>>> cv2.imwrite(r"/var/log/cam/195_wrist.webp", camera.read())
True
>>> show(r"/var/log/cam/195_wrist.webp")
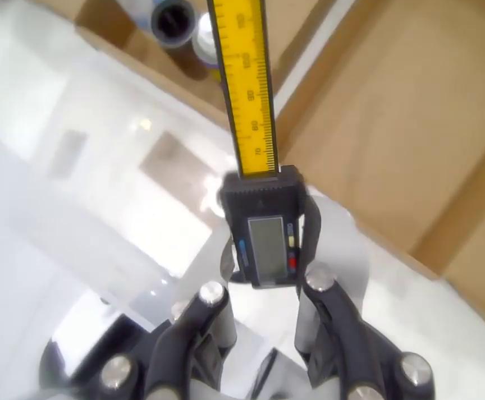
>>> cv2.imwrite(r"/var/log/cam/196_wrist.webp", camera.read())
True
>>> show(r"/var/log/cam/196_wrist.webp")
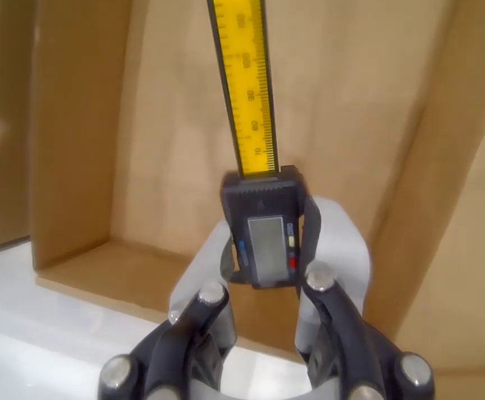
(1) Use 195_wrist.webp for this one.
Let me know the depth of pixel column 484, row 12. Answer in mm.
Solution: about 278 mm
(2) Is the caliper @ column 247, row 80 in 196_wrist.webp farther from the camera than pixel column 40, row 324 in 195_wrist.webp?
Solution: nope
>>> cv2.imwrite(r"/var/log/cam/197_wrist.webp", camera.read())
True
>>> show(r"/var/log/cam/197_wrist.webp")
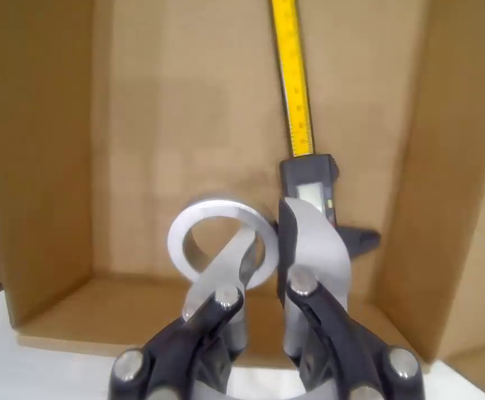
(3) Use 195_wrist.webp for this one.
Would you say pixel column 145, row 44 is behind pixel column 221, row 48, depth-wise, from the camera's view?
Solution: yep
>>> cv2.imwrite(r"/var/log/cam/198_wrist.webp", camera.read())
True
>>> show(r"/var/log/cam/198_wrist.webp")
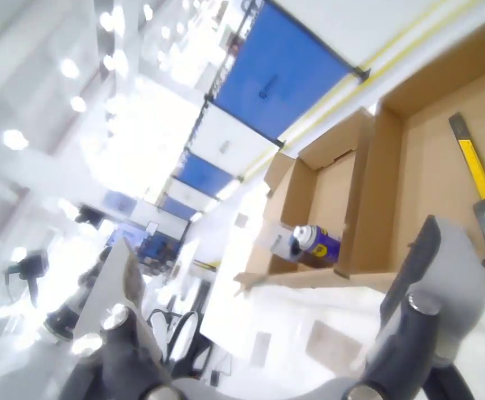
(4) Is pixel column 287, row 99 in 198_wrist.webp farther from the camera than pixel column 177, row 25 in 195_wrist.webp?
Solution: yep
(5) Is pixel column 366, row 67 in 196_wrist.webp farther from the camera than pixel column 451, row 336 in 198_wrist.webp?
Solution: yep
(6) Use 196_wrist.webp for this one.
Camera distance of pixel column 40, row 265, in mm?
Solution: about 168 mm
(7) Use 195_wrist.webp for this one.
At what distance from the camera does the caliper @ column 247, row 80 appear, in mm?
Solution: about 83 mm
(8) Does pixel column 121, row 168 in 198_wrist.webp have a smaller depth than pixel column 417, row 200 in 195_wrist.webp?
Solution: nope
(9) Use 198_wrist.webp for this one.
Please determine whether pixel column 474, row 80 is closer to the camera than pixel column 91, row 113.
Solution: yep
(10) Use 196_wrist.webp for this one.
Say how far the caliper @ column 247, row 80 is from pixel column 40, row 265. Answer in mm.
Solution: about 168 mm
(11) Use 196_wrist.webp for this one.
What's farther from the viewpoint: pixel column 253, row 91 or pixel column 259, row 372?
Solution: pixel column 259, row 372
